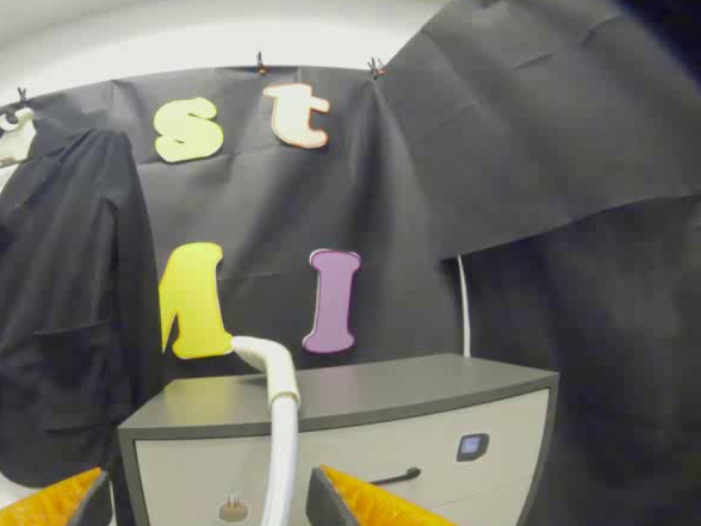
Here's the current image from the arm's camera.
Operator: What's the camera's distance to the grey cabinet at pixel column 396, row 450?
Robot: The grey cabinet at pixel column 396, row 450 sits about 37.8 centimeters away.
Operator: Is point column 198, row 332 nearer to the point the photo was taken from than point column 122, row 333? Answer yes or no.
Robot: no
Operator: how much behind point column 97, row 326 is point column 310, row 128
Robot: 68.1 centimeters, approximately.
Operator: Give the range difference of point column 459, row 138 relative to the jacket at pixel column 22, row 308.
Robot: Point column 459, row 138 is 58.9 centimeters farther back.
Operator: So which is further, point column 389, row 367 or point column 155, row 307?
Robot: Point column 389, row 367 lies farther out.
